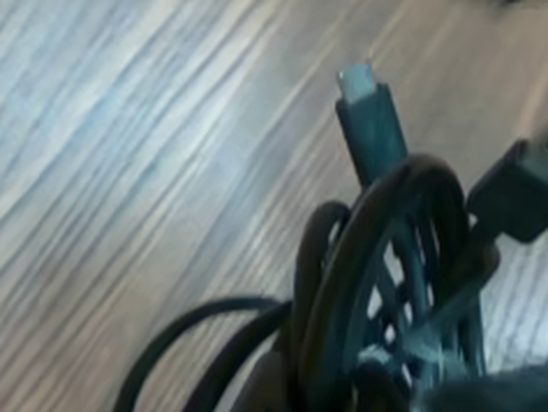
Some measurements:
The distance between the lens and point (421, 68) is 32.1cm.
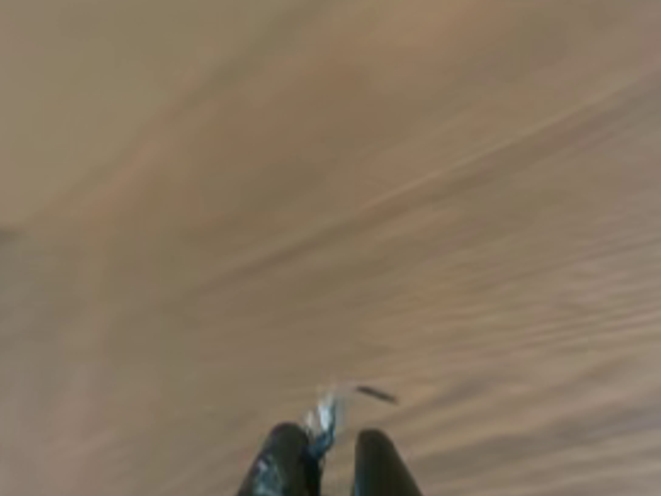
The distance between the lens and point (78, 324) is 73.0cm.
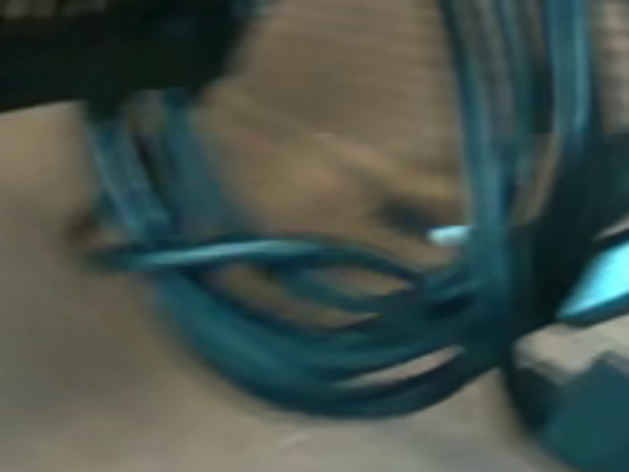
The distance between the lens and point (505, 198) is 14.5cm.
